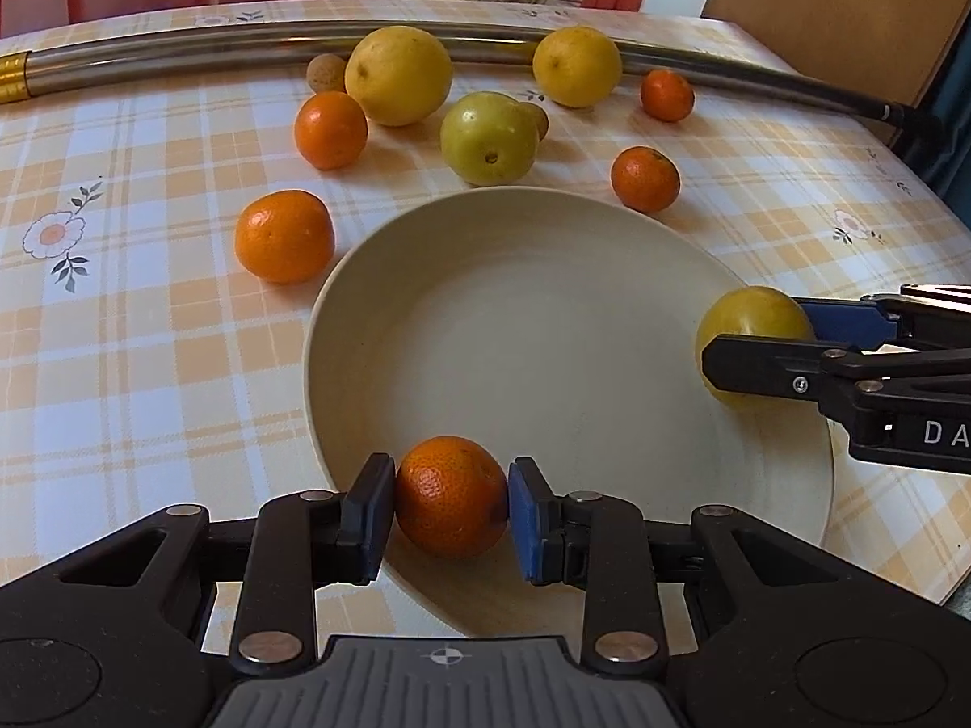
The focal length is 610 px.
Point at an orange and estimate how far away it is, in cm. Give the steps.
Location: (451, 492)
Endpoints: (451, 435), (451, 557)
Span in the image = 557 - 435 = 122 px
Physical span ≈ 3.0 cm
Depth = focal length * physical span / span in the image = 610 * 3.0 / 122 = 15.0 cm
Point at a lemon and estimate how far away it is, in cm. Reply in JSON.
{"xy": [398, 69], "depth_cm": 28.4}
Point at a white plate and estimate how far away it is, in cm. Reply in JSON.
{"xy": [519, 321], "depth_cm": 24.0}
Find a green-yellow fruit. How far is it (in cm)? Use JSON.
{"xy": [752, 309], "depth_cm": 19.4}
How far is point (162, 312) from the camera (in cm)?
21.7
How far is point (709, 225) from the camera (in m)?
0.321
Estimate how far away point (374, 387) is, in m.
0.203
